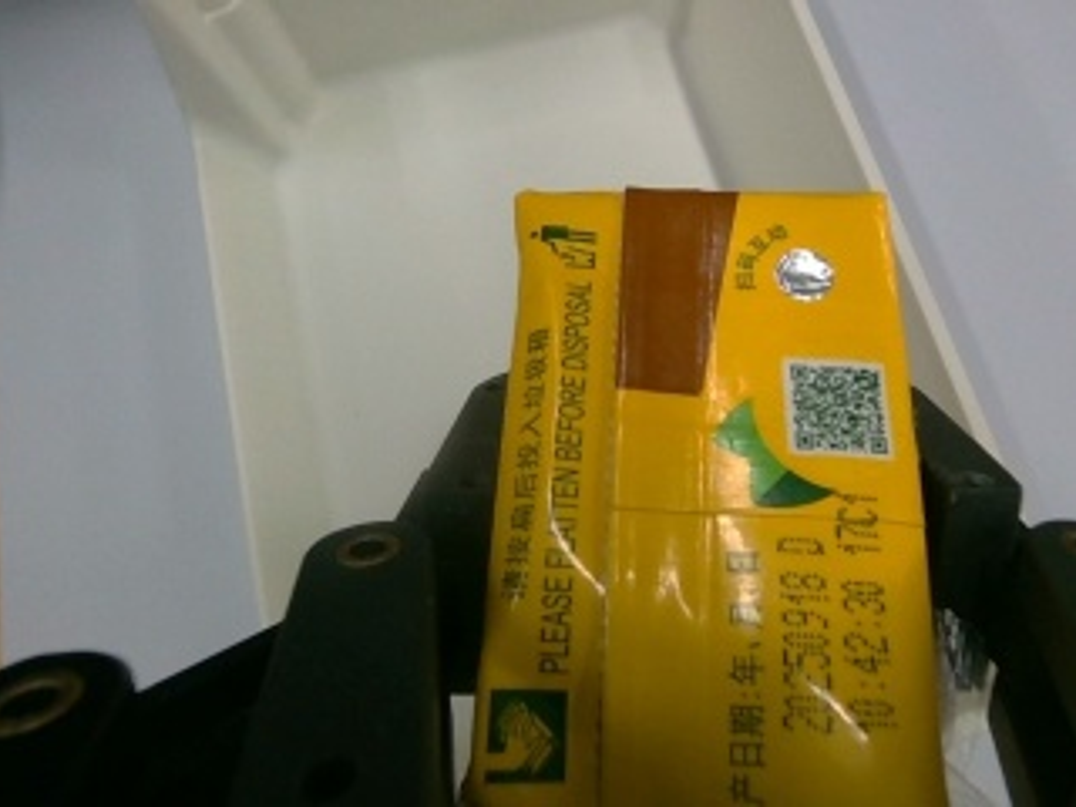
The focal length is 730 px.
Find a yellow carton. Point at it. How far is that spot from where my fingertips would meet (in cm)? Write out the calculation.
Where the fingertips would meet: at (705, 445), depth ≈ 11.2 cm
Yellow carton: at (711, 664), depth ≈ 6.7 cm
Forward = object depth - fingertip depth = 6.7 - 11.2 = -4.5 cm
Right of the fingertips ≈ -0.3 cm
Down from the fingertips ≈ 1.8 cm
Straight-line distance = √(forward² + right² + down²) = √((-4.5)² + (-0.3)² + 1.8²) = 4.9 cm
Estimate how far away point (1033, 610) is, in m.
0.069
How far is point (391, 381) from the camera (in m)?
0.267
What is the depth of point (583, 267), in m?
0.082
